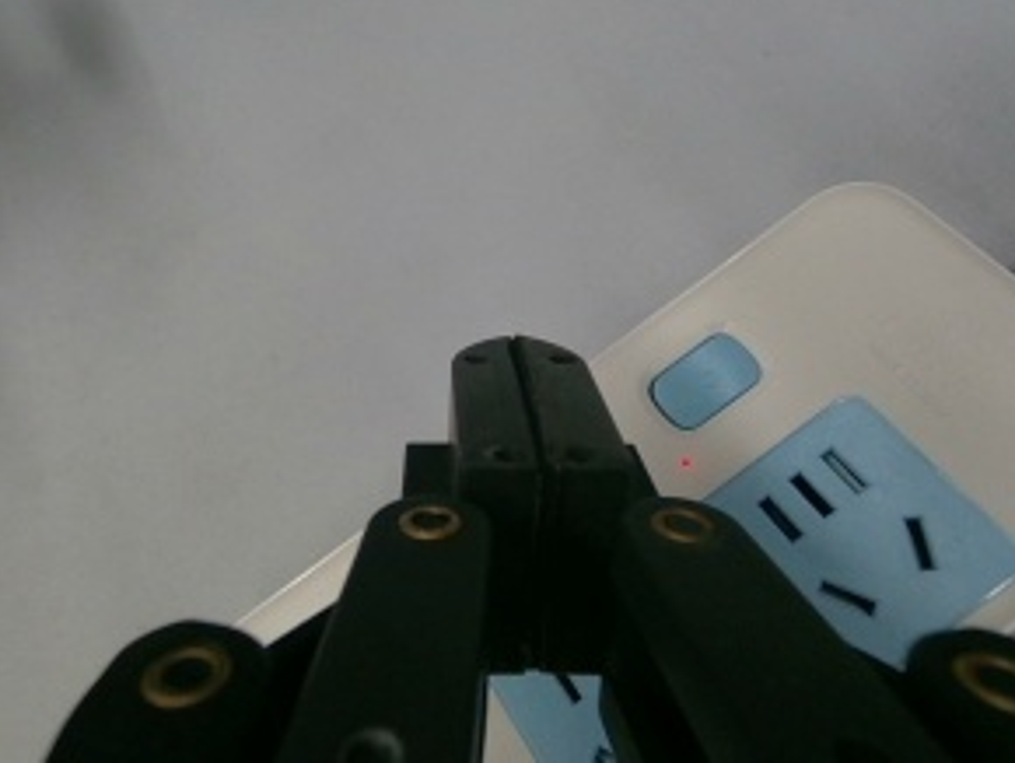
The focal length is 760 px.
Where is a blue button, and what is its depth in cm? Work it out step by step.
Position in the image: (708, 376)
Edges: (662, 412), (743, 352)
Size in the image = sqrt((743 - 662)^2 + (412 - 352)^2) = 101 px
Real size: about 1.8 cm
Depth = focal length * real size / size in the image = 760 * 1.8 / 101 = 13.5 cm
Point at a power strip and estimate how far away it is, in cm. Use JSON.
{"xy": [859, 393], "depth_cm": 12.4}
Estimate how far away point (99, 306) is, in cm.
21.9
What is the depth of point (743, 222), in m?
0.172
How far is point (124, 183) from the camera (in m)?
0.236
